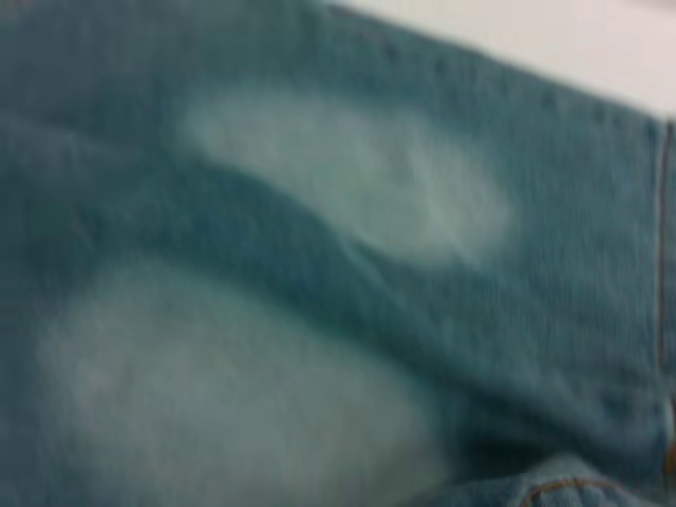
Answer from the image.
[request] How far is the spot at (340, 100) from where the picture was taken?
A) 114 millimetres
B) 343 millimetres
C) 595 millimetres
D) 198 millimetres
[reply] B
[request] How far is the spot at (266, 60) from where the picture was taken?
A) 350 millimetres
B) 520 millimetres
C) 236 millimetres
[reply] A
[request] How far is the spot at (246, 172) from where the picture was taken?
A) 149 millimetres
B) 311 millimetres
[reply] B
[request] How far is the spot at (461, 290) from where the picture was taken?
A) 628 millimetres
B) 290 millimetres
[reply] B
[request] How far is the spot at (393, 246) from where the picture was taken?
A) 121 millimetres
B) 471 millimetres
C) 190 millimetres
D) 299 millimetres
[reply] D
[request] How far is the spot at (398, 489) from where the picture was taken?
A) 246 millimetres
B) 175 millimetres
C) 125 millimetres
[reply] A
